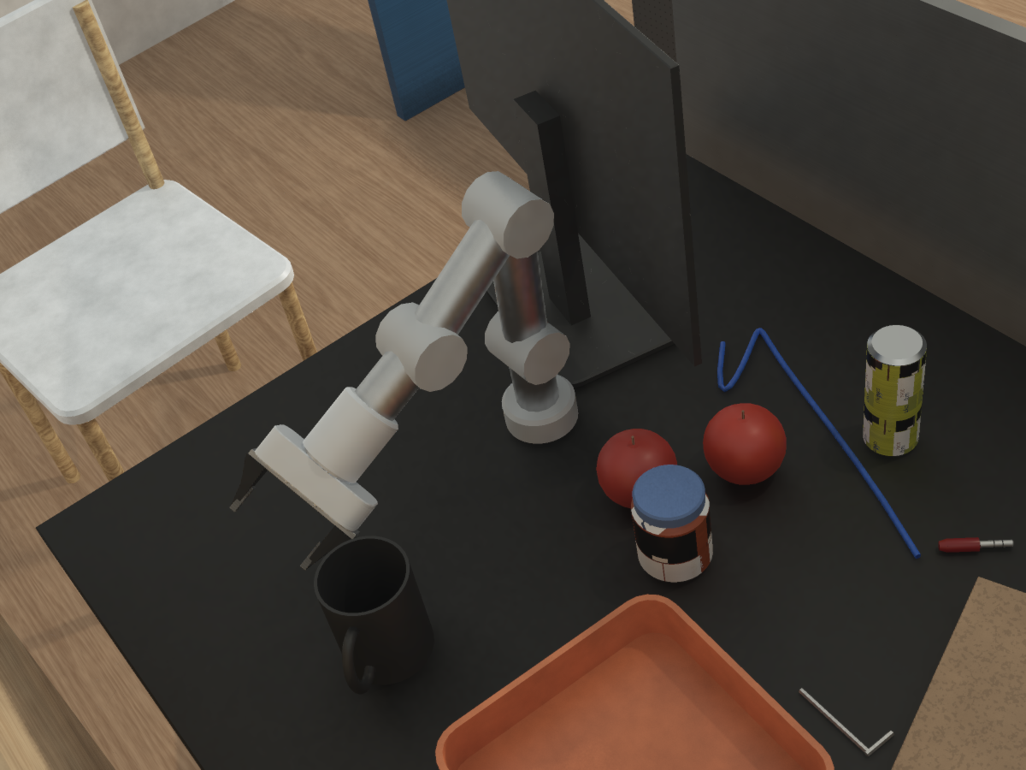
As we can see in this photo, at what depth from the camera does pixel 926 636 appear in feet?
3.825

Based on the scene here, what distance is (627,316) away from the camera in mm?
1491

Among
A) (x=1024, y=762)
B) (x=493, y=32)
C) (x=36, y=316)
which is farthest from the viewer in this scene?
(x=36, y=316)

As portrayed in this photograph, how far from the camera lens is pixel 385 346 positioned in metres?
1.227

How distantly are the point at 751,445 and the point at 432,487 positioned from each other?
33.0 centimetres

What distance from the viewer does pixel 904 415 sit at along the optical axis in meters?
1.263

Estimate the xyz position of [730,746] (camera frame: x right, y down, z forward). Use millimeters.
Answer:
(182, 302, 1119)

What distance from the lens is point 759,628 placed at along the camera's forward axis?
3.930 feet

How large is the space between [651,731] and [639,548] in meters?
0.173

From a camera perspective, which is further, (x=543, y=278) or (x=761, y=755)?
(x=543, y=278)

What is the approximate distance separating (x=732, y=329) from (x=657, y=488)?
32.2cm

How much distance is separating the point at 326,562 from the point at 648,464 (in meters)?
0.314

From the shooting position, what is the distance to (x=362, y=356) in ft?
5.015

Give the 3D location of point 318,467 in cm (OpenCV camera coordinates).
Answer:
(-17.7, 7.5, 121.7)

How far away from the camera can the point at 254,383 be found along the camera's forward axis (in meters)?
2.659

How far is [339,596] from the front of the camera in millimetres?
1223

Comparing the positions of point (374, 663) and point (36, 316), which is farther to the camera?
point (36, 316)

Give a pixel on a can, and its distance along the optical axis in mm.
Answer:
(893, 389), 1239 mm
